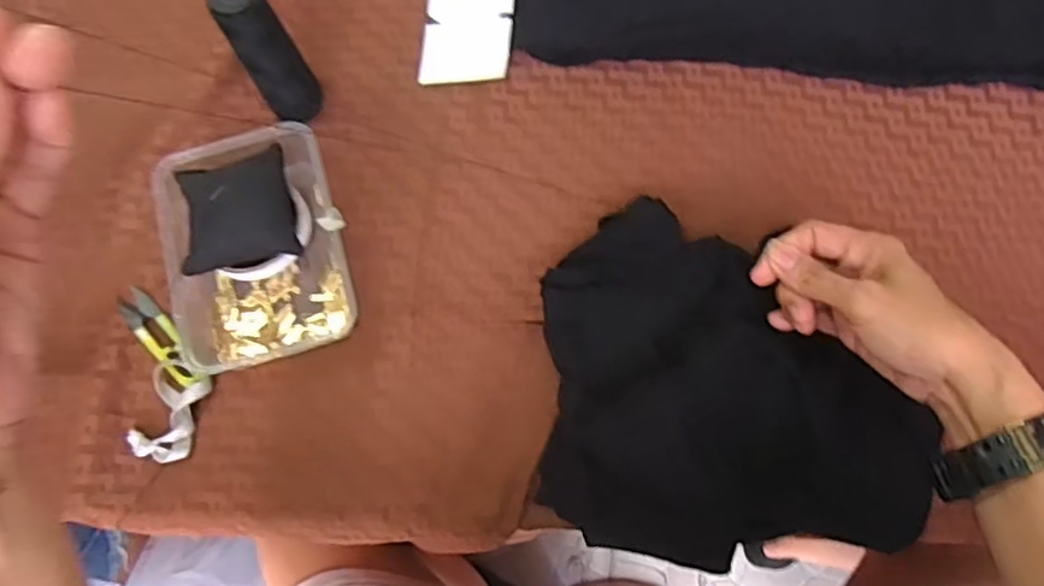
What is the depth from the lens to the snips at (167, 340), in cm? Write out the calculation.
Opposite edges: (131, 291), (196, 383)
Physical size across the line of sight ≈ 8.1 cm
Apparent size = √((196 - 131)² + (383 - 291)²) = 113 px
Focal length ≈ 710 px
Distance from the camera = focal length · physical size / apparent size = 710 · 8.1 / 113 = 50.9 cm
